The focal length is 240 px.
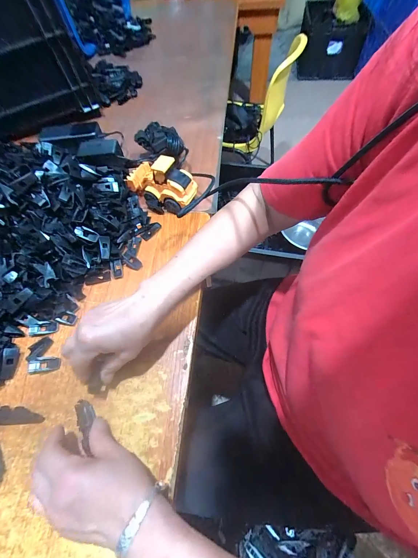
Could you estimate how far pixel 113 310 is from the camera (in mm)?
293

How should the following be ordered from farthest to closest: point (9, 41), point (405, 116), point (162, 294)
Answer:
1. point (9, 41)
2. point (162, 294)
3. point (405, 116)

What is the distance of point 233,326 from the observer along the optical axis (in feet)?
1.54

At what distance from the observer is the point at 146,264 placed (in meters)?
0.43

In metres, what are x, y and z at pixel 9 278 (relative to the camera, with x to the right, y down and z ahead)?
(-0.304, 0.000, 0.372)

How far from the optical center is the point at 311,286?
26.9 centimetres

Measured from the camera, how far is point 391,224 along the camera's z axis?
7.42 inches

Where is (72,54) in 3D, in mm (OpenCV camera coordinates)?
(-342, -561, 607)

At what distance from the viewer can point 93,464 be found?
0.24 meters

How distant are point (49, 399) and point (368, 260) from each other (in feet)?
1.38

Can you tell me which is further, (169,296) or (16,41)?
(16,41)

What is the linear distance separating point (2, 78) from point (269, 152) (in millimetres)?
1156

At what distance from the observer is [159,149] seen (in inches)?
19.81

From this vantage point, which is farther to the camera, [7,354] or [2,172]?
[2,172]

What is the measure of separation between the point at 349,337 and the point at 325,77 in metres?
2.78

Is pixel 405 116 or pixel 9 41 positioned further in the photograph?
pixel 9 41

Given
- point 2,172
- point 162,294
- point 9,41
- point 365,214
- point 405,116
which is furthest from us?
point 9,41

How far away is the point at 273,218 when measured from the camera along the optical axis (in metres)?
0.36

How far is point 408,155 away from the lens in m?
0.17

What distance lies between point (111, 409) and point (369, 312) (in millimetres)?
325

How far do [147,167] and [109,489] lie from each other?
0.49 m

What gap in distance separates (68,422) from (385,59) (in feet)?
1.63

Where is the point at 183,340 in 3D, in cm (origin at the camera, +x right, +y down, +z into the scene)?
(-3.8, 9.1, 36.1)
